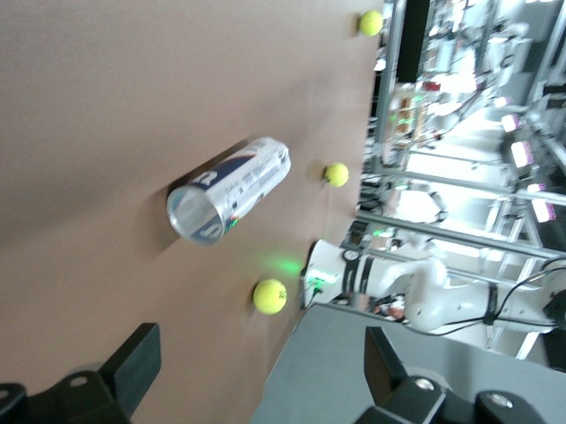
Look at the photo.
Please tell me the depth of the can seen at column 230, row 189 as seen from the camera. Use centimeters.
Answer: 39.2 cm
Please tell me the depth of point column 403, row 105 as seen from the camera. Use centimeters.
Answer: 221.7 cm
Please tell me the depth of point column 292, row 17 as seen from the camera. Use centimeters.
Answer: 60.8 cm
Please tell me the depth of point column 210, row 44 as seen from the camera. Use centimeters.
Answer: 41.5 cm
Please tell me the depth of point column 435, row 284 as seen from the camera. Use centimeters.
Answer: 92.2 cm
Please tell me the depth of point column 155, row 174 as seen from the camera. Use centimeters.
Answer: 37.5 cm
